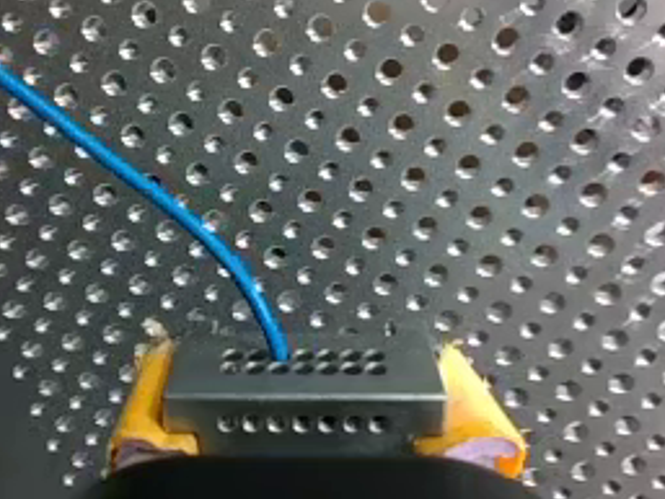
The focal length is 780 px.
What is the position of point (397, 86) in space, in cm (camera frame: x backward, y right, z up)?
(-28.2, 2.3, 5.8)

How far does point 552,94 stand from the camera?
0.278 metres

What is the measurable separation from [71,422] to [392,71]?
21.8 centimetres

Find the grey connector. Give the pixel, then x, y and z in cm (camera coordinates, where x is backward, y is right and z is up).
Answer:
(304,389), at (-10.9, -0.4, -2.0)

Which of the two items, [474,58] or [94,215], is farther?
[94,215]

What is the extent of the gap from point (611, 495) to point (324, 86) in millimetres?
210

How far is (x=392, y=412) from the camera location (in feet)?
0.357

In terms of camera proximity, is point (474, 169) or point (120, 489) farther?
point (474, 169)

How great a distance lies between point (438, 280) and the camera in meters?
0.311

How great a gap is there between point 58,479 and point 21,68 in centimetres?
19.6

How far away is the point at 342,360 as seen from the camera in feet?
0.378

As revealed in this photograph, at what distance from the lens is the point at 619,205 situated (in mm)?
290

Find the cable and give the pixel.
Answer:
(73, 135)

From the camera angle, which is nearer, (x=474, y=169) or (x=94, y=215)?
(x=474, y=169)

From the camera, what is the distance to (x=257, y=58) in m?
0.282

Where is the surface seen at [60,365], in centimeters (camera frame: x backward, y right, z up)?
(-34.6, -12.3, -5.3)

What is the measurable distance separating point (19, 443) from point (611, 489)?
10.60 inches

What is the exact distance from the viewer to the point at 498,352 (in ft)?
1.041

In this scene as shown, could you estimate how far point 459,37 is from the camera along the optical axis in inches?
10.77
